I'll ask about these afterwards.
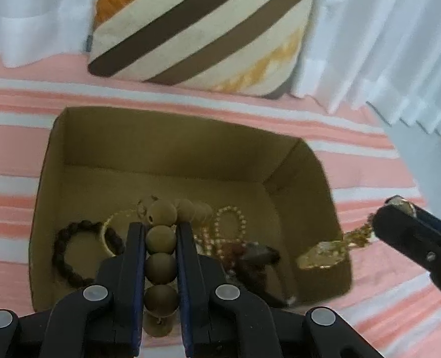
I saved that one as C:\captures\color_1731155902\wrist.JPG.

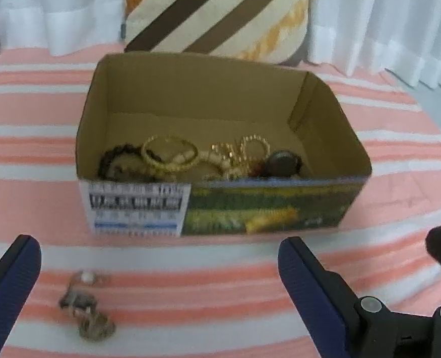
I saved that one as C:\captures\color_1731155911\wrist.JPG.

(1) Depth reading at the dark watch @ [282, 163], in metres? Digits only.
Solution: 0.336
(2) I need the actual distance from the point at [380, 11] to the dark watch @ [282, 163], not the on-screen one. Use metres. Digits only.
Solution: 0.557
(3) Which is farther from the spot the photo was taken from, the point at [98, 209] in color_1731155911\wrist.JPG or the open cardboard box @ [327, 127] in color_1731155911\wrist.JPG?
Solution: open cardboard box @ [327, 127] in color_1731155911\wrist.JPG
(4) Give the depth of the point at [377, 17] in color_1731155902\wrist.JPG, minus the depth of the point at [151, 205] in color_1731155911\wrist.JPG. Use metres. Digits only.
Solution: 0.238
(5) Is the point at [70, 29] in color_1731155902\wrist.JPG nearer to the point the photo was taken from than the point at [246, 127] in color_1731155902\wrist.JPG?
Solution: no
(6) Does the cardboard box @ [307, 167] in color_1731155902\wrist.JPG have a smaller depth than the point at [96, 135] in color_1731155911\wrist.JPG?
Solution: no
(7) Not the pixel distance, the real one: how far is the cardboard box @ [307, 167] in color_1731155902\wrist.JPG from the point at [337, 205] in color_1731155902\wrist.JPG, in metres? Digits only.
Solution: 0.149
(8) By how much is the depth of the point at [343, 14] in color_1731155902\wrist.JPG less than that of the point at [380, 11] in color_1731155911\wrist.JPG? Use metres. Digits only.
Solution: 0.080
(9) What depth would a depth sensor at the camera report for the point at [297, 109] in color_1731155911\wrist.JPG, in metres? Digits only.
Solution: 0.433
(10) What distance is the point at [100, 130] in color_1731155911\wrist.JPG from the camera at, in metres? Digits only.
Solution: 0.325
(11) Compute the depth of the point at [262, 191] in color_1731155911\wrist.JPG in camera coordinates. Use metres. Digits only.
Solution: 0.259
